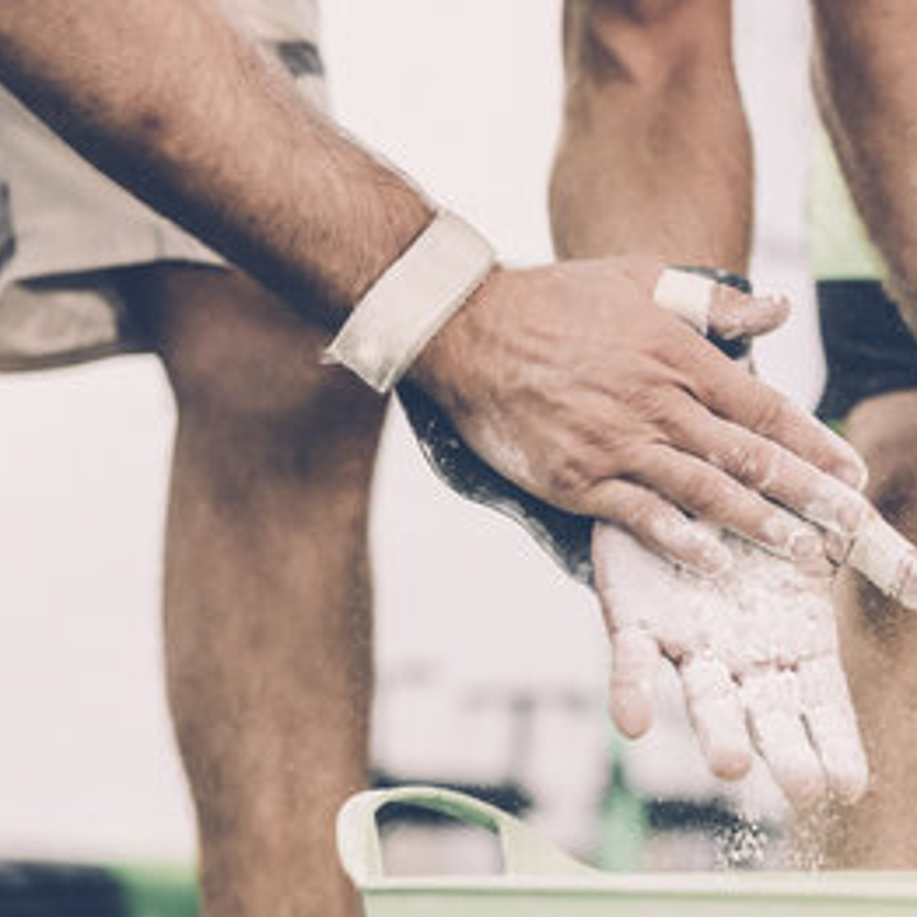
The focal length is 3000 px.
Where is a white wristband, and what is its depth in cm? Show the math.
Location: (411, 302)
Edge pixels: (351, 369), (474, 232)
Apparent size = √((474 − 351)² + (369 − 232)²) = 184 px
True size ≈ 7.3 cm
Depth = focal length × true size ÷ apparent size = 3000 × 7.3 ÷ 184 = 119.0 cm
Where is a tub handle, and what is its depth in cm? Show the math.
Location: (453, 806)
Edge pixels: (337, 820), (589, 869)
Apparent size = √((589 − 337)² + (869 − 820)²) = 257 px
True size ≈ 9.3 cm
Depth = focal length × true size ÷ apparent size = 3000 × 9.3 ÷ 257 = 108.6 cm
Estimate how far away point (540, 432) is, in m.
1.196
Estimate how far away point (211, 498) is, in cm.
137.5
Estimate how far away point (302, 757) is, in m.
1.366
